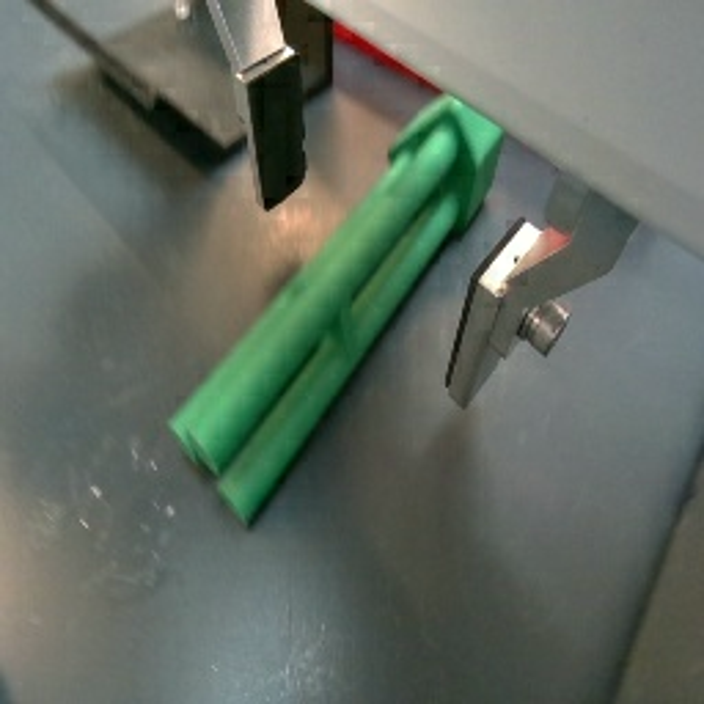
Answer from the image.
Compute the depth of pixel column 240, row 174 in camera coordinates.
Roughly 20.3 cm.
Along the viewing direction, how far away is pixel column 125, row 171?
Roughly 20.4 cm.
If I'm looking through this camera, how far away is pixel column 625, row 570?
Roughly 12.1 cm.
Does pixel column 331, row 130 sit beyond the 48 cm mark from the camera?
No.
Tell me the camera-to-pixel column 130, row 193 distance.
Roughly 19.6 cm.
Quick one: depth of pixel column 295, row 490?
Roughly 13.1 cm.
